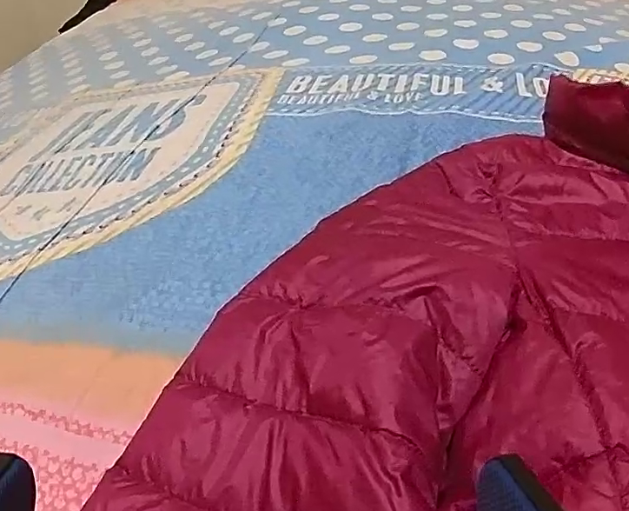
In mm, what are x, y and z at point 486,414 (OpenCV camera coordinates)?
(61, 54, 176)

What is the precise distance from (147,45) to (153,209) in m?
0.490

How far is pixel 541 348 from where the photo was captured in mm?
182

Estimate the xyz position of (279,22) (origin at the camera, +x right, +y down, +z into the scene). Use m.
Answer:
(-0.042, -0.326, 0.698)

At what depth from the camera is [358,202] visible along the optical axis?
291 millimetres

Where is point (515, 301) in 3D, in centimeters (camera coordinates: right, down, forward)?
(8.0, 1.7, 20.2)

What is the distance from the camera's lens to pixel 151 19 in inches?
34.42

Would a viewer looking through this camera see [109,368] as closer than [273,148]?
Yes

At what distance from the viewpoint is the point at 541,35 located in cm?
56.7

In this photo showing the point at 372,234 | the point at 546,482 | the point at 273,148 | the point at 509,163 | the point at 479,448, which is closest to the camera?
the point at 546,482

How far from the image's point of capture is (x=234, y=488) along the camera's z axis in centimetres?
17.3

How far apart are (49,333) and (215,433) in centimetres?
14.9

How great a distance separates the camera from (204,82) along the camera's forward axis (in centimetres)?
54.5

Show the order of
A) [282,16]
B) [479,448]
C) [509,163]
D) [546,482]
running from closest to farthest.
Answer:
[546,482], [479,448], [509,163], [282,16]

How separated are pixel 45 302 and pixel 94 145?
0.217 meters

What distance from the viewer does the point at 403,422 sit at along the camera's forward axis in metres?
0.170

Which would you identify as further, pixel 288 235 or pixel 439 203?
pixel 288 235

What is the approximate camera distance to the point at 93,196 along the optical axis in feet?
1.293

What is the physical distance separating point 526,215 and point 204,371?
0.566 ft

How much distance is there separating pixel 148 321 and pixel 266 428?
0.121 meters

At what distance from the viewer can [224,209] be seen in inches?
13.66

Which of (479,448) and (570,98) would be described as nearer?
(479,448)

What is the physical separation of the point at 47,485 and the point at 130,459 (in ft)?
0.174
